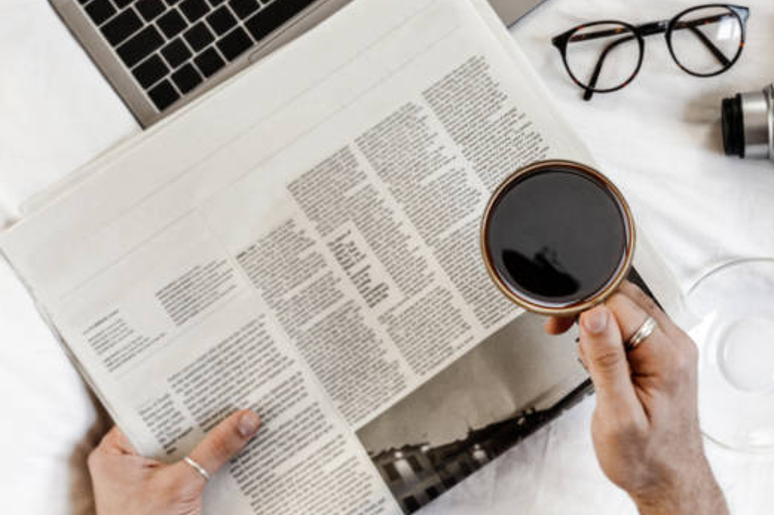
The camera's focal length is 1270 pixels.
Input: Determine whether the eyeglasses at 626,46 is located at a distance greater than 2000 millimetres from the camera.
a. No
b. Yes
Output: a.
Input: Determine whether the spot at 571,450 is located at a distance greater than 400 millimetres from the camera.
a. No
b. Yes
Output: b.
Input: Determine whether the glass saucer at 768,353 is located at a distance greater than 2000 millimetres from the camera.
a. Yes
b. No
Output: b.
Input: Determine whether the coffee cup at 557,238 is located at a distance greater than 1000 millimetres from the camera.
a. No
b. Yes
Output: a.
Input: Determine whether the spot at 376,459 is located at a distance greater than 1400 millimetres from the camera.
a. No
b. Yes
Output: a.
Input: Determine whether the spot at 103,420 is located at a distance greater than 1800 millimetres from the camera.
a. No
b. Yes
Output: a.
